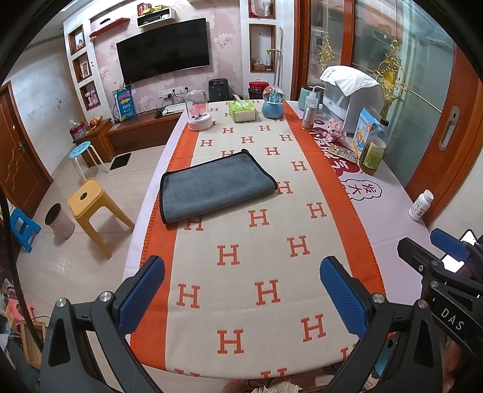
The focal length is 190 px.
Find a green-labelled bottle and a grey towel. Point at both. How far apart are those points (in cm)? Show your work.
Green-labelled bottle: pixel (373, 153), depth ~ 46.5 cm
Grey towel: pixel (216, 184), depth ~ 47.8 cm
Difference in the image plane ~ 49.9 cm
Depth difference = 47.8 - 46.5 = 1.3 cm
Total distance = sqrt(difference in the image plane**2 + depth difference**2) = sqrt(49.9**2 + 1.3**2) = 49.9 cm
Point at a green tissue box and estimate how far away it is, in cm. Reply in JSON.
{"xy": [241, 110], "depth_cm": 70.5}
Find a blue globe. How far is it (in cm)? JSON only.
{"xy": [272, 104], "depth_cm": 71.8}
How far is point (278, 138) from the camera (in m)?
0.651
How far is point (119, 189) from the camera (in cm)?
160.7
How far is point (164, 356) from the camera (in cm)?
22.9
